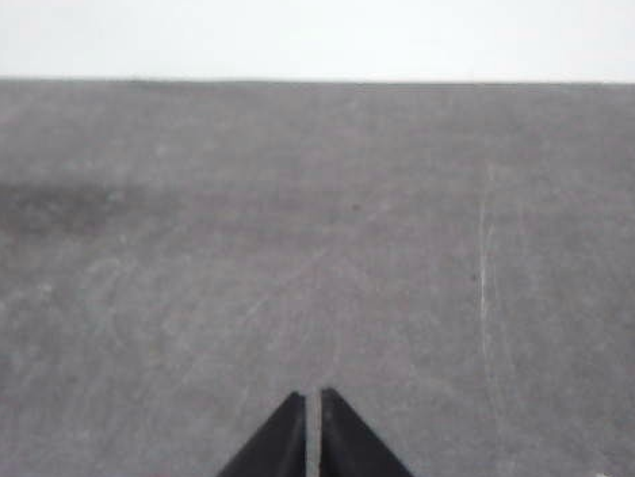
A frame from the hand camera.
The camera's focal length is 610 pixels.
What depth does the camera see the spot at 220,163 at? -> 52.4 centimetres
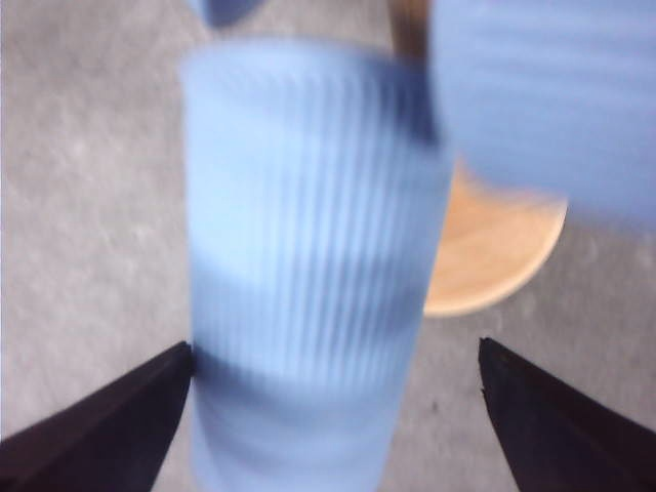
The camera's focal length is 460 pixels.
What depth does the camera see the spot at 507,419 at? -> 10.7 centimetres
